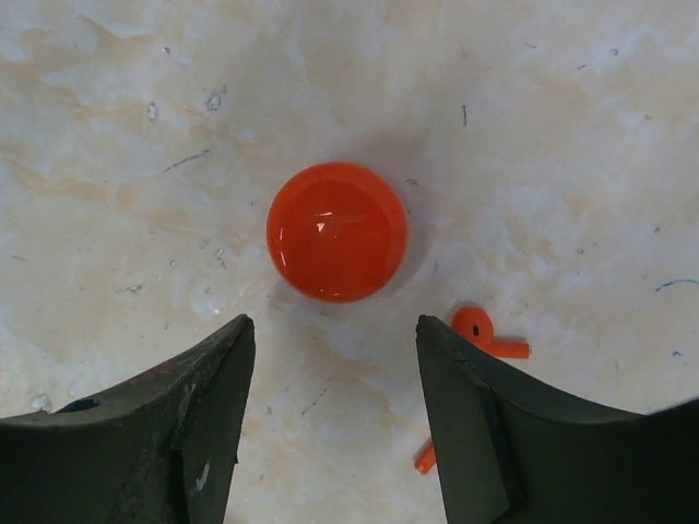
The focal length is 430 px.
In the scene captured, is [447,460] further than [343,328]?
No

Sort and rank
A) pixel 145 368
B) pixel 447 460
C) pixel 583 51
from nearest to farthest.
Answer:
pixel 447 460 < pixel 583 51 < pixel 145 368

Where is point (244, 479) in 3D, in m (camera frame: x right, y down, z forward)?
(-0.044, 0.090, 0.179)

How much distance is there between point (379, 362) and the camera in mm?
169

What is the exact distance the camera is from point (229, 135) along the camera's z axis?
0.16 metres

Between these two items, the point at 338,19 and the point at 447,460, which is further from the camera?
the point at 338,19

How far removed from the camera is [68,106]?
0.16 m

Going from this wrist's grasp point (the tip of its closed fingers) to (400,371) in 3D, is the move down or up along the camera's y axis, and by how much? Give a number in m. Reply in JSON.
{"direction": "down", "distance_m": 0.022}

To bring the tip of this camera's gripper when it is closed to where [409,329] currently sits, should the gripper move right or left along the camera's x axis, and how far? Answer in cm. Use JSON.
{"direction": "right", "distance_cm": 2.7}

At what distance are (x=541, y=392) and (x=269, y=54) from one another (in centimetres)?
14.1

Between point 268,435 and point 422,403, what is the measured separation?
65 mm

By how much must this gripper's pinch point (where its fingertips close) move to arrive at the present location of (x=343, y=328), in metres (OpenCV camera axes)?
(0.001, 0.004, 0.019)

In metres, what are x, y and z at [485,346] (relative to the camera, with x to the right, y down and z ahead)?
(0.050, 0.030, 0.156)

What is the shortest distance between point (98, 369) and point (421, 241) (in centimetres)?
14.1

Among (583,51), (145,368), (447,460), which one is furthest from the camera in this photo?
(145,368)

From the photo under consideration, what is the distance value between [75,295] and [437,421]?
0.484 feet

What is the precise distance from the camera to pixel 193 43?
6.10 inches

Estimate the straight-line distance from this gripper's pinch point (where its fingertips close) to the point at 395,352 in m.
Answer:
0.03

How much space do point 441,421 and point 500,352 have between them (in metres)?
0.06

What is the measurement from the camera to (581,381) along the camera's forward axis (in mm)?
167

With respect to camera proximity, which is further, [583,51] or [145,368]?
[145,368]

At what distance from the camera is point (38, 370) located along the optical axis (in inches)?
6.93

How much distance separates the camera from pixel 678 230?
0.16m

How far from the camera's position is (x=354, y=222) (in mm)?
143

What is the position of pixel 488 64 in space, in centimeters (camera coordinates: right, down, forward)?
(5.0, -7.2, 15.2)

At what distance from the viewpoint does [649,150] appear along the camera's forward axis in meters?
0.15

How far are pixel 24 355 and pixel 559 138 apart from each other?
22.8cm
